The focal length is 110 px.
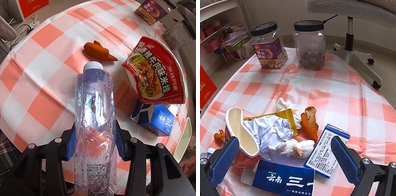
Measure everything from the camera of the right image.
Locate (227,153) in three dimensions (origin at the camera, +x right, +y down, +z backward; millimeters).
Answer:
(-57, 45, -72)

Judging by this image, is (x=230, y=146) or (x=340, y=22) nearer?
(x=230, y=146)

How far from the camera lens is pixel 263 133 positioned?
0.192 m

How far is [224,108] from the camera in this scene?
0.323 m

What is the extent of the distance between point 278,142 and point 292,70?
26.2 cm

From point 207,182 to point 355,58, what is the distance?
2.668ft

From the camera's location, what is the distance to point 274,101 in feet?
1.027

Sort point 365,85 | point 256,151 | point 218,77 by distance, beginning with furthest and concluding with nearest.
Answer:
point 218,77, point 365,85, point 256,151

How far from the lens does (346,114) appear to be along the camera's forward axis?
0.262 meters

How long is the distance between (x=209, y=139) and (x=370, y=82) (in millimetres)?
919

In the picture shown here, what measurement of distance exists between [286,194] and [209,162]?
14.3 centimetres

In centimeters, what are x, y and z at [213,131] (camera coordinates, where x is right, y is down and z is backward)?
(-25.9, 10.1, -26.7)

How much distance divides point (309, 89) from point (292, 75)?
0.278ft

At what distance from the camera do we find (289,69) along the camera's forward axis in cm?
39.4

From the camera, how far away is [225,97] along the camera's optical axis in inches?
14.09

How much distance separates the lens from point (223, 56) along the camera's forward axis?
3.935 feet

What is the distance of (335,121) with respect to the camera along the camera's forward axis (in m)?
0.254

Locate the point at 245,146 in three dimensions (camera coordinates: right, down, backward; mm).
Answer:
(-75, 69, -139)

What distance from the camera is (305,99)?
306 millimetres

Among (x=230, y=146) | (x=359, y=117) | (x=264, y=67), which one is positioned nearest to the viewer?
(x=230, y=146)

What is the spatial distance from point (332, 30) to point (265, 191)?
132.0cm

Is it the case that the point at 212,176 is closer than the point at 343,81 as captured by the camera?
Yes
